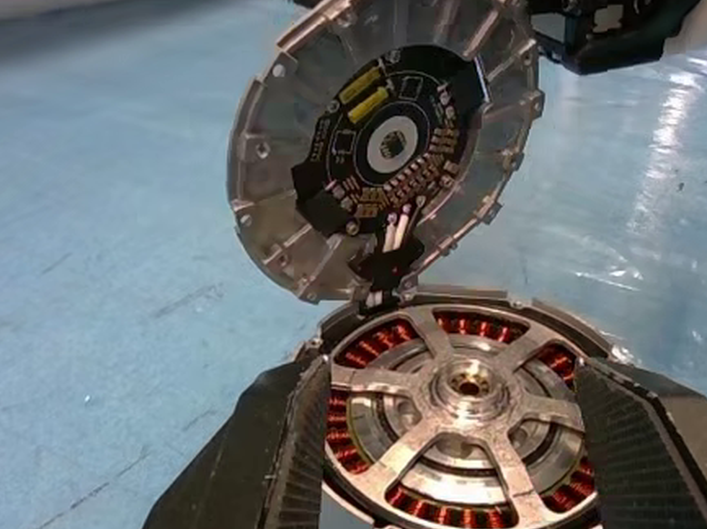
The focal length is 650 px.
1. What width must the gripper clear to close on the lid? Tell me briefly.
Approximately 3.2 in.
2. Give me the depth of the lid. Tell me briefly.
It's 5.8 in away.
